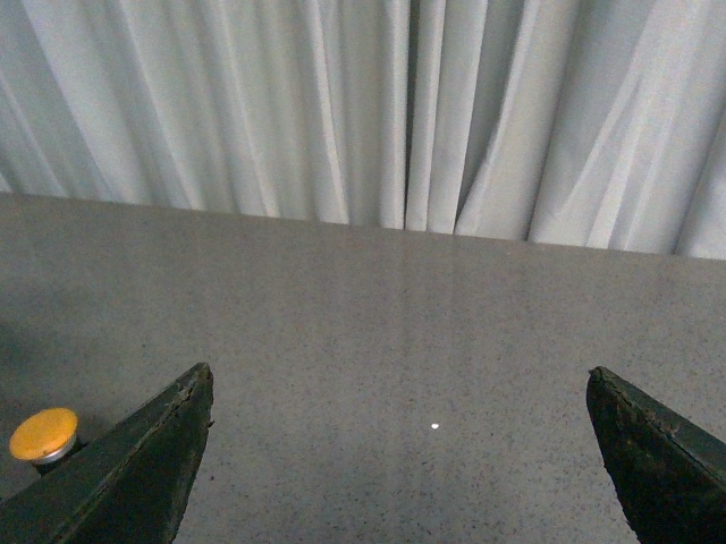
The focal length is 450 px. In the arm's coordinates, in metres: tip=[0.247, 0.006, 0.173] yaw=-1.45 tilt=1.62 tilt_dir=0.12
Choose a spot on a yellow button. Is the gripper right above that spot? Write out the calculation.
Yellow button: pixel (47, 431)
Going straight down, the gripper lands: below the picture
Offset right in the picture ≈ -0.219 m
Offset up in the picture ≈ 0.132 m
Picture right, in the arm's axes = (cos(yaw), sin(yaw)) = (cos(-1.45), sin(-1.45)) = (0.121, -0.993)
Picture up, in the arm's axes = (-sin(yaw), cos(yaw)) = (0.993, 0.121)
Move = offset right * picture right + offset up * picture up = -0.219 * (0.121, -0.993) + 0.132 * (0.993, 0.121) = (0.105, 0.233) m
Target = tip + move = (0.247, 0.006) + (0.105, 0.233) = (0.352, 0.239) m
Length of the move = sqrt(0.105^2 + 0.233^2) = 0.256 m
Lined up (within 0.02 m)? 0.256 >= 0.02, so no
